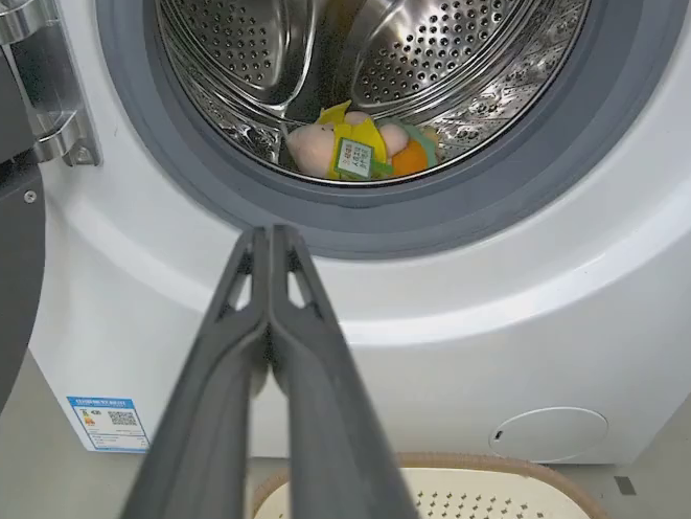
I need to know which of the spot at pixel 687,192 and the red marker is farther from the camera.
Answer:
There isn't a red marker in this view.
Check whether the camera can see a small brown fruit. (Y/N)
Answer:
N
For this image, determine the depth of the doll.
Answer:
That's 51.1 centimetres.
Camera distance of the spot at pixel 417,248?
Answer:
It's roughly 40.0 centimetres from the lens.
